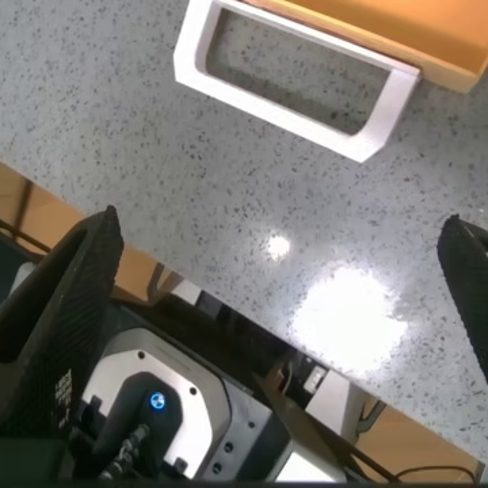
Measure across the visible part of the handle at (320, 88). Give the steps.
Real size ≈ 14.5 cm
Endpoints: (181, 35), (397, 118)
Size in pixels = sqrt((397 - 181)^2 + (118 - 35)^2) = 231 px
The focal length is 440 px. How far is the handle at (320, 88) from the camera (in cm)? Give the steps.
Depth = focal length * real size / size in pixels = 440 * 14.5 / 231 = 27.6 cm
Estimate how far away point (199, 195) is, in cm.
33.2
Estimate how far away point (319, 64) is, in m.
0.285
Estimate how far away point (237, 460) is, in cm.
41.3
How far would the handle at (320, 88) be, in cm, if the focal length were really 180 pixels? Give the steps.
Depth = focal length * real size / size in pixels = 180 * 14.5 / 231 = 11.3 cm
